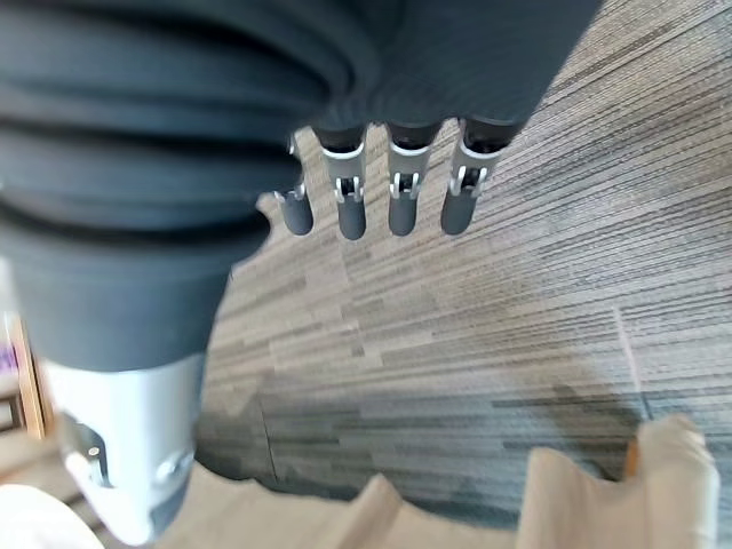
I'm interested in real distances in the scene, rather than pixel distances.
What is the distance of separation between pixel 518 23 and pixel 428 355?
599mm

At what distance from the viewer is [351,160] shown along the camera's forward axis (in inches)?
5.52

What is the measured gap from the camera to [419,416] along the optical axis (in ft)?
2.186

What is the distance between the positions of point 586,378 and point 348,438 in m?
0.485

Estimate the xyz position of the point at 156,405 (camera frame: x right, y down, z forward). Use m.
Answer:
(-0.043, 0.025, 0.080)

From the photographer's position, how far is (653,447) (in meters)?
0.356

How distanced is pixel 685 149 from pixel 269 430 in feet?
3.195

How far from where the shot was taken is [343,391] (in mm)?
772

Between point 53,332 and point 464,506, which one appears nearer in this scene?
point 53,332

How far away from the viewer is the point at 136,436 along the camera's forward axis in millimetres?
82

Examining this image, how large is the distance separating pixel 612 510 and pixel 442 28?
15.94 inches

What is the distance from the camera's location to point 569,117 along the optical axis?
17.94 inches

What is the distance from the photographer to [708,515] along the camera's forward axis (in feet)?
0.912

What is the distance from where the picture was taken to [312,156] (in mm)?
728

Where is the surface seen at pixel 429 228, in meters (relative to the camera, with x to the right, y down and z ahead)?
(0.132, -0.106, 0.593)

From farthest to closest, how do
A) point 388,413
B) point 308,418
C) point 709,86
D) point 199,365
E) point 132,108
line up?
point 308,418, point 388,413, point 709,86, point 199,365, point 132,108

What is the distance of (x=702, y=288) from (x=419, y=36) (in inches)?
19.98

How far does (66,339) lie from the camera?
0.067 meters

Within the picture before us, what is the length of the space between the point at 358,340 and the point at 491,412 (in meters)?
0.271

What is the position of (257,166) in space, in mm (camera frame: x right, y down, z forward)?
(-16, -22, 63)

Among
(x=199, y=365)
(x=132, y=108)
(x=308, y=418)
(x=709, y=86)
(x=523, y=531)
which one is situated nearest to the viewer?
(x=132, y=108)

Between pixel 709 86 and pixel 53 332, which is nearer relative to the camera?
pixel 53 332
